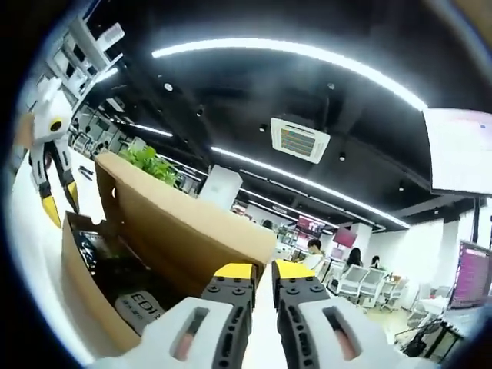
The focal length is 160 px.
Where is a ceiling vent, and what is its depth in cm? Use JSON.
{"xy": [293, 138], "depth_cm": 259.3}
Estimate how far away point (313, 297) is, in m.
0.061
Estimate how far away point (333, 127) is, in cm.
220.9
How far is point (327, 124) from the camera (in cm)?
220.9
